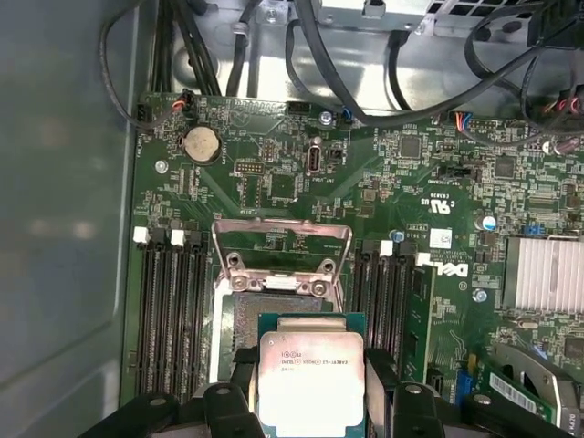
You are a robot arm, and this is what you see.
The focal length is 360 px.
- I wonder if the finned heat sink at (543, 275) is further away from the camera than the cpu at (312, 378). Reply YES or NO.
- YES
- I wonder if the open black motherboard socket at (265, 315) is further away from the camera than point (181, 97). Reply YES or NO.
- NO
